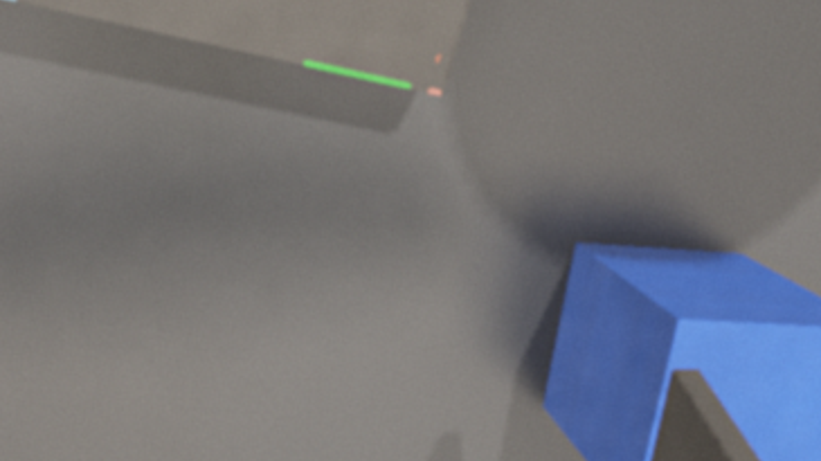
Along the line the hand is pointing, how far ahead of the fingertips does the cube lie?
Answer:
0.6 inches.
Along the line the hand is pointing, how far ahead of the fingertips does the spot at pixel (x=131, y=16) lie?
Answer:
1.4 inches.
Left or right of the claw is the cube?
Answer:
Right.
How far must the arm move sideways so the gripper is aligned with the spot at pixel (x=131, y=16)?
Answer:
0.9 inches left.
